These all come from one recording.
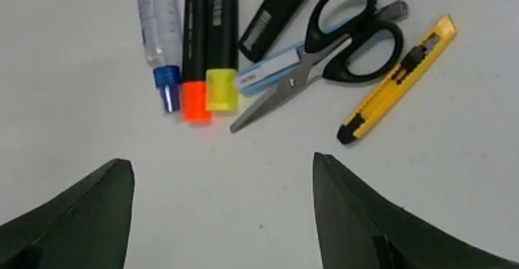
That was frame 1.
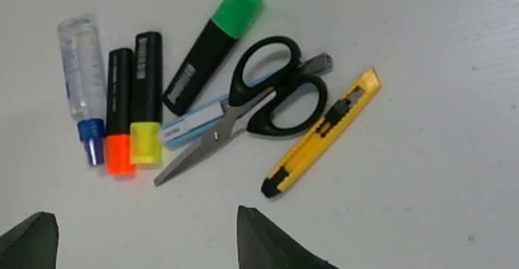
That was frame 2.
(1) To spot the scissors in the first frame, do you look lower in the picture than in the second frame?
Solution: no
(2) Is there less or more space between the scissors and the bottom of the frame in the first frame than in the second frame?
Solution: more
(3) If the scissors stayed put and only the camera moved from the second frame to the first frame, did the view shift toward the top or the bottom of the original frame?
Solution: the bottom
